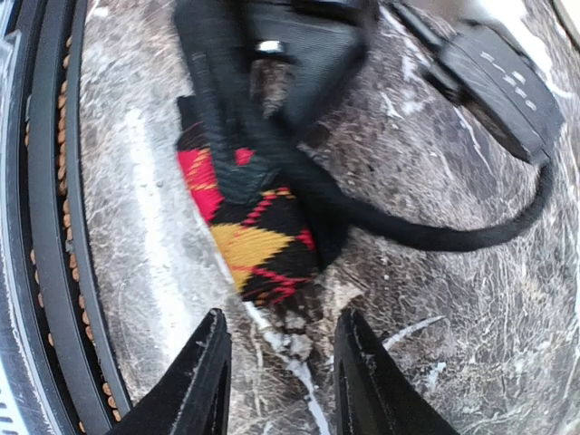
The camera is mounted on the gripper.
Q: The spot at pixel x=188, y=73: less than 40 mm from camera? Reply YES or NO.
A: NO
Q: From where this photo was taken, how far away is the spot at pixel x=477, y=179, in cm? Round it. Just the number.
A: 17
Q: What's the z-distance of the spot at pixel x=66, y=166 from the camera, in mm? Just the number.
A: 145
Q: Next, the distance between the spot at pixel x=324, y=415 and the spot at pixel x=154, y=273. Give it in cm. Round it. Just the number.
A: 12
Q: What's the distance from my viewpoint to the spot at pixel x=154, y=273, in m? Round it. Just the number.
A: 0.14
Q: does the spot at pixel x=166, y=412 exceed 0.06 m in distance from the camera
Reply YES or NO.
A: NO
